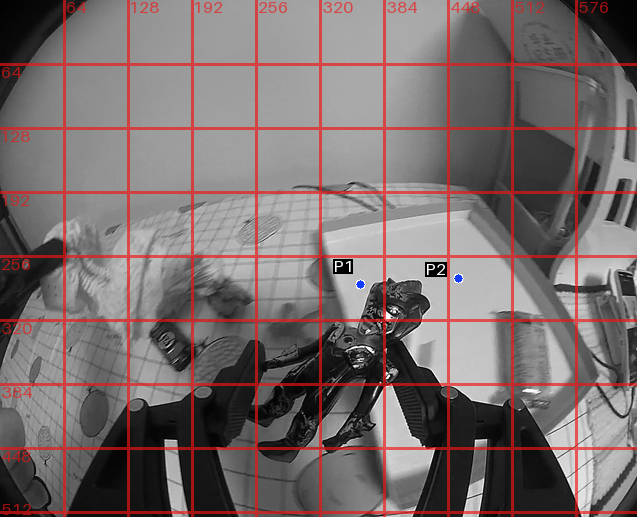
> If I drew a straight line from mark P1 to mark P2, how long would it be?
109 mm.
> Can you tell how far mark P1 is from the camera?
249 mm.
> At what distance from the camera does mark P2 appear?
238 mm.
